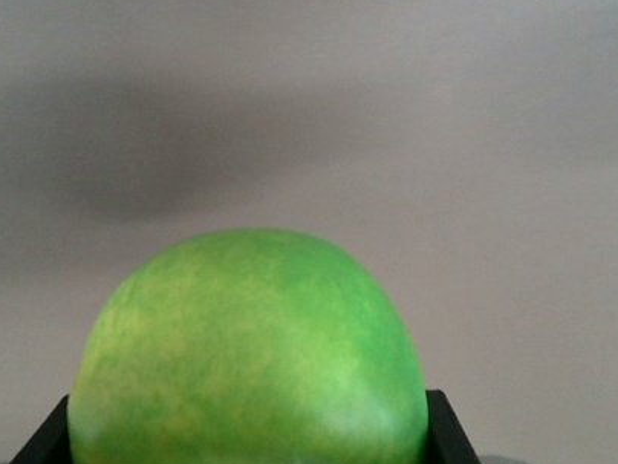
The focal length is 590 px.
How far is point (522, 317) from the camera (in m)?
0.39
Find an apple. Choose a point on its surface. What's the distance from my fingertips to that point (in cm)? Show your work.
Where the fingertips would meet: pixel (255, 408), depth ≈ 16.4 cm
Apple: pixel (248, 411), depth ≈ 10.8 cm
Forward = object depth - fingertip depth = 10.8 - 16.4 = -5.6 cm
Right of the fingertips ≈ 0.2 cm
Down from the fingertips ≈ -2.0 cm
Total distance = sqrt(forward^2 + right^2 + down^2) = sqrt((-5.6)^2 + 0.2^2 + (-2.0)^2) = 5.9 cm
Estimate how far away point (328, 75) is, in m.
0.30
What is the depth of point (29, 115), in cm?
31.9
